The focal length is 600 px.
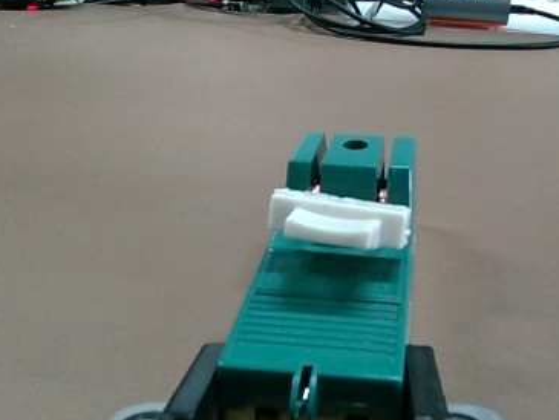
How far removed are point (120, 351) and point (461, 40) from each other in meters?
0.449

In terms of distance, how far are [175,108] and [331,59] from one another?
6.04 inches

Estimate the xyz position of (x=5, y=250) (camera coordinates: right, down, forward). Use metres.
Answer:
(-0.102, 0.015, 0.239)

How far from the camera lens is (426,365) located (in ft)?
0.473

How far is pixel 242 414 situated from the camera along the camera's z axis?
0.466 ft

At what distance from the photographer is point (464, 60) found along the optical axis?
1.530 feet

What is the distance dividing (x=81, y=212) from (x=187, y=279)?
7.2 cm

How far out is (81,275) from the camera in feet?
0.733

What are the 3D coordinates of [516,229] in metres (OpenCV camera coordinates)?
(0.099, 0.008, 0.238)

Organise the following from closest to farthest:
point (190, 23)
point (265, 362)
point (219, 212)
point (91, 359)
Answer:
point (265, 362)
point (91, 359)
point (219, 212)
point (190, 23)

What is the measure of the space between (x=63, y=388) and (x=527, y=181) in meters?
0.214

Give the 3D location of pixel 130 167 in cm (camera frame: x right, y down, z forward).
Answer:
(-7.1, -2.1, 30.1)

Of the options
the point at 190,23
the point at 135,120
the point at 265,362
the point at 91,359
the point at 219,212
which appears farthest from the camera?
the point at 190,23

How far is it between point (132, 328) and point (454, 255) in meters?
0.117

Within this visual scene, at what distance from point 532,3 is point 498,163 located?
53.1 cm

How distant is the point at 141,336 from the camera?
0.631 feet

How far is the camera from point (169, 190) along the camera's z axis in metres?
0.278

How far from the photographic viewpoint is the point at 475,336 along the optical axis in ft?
0.598

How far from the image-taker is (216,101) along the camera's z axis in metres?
0.385

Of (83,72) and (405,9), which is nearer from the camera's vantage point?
(83,72)

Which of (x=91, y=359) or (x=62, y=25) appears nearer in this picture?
(x=91, y=359)

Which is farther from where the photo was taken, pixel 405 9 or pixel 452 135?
pixel 405 9

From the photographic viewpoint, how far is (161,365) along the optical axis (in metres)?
0.181
